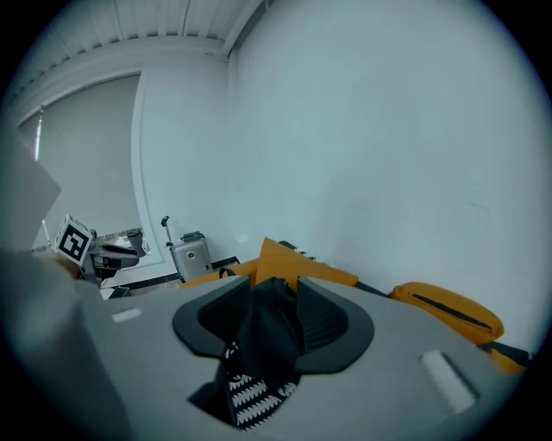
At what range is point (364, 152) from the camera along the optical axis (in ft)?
1.232

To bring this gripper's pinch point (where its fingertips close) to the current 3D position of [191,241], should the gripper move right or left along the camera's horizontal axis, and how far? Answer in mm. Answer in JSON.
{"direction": "left", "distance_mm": 814}

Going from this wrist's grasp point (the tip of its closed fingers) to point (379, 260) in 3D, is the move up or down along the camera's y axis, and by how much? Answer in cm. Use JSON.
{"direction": "down", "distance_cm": 10.6}

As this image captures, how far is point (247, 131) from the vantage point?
1001 mm

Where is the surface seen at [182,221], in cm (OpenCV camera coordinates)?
(-101.7, 4.6, 124.4)

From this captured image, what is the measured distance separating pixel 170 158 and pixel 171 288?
1.425 meters

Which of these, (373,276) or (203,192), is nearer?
(373,276)

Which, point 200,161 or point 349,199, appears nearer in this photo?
point 349,199

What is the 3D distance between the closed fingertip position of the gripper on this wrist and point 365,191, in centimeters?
46.5

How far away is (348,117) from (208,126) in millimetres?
1404

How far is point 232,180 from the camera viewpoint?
137.5 centimetres

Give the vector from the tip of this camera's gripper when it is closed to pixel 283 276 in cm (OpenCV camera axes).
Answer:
(4.1, 21.4, 45.7)

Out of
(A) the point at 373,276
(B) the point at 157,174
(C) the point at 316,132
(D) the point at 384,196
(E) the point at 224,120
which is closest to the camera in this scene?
(D) the point at 384,196

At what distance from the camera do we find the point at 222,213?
4.829 feet

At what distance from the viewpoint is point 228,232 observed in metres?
1.556

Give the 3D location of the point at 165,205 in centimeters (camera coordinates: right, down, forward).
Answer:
(-114.6, -12.6, 111.2)

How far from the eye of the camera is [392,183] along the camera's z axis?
0.324 m

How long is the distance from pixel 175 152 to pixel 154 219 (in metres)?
0.719

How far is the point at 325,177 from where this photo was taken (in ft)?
1.747

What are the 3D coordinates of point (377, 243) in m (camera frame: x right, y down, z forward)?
(0.365, 0.093, 0.395)

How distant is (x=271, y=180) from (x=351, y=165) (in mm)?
543

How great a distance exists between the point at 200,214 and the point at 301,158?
1.235 metres

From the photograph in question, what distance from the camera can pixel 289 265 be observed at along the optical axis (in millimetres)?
565

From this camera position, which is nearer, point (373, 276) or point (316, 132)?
point (373, 276)

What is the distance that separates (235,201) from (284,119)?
39.39 inches

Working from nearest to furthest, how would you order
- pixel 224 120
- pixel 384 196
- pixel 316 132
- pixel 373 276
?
pixel 384 196, pixel 373 276, pixel 316 132, pixel 224 120

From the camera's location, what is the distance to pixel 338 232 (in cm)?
52.7
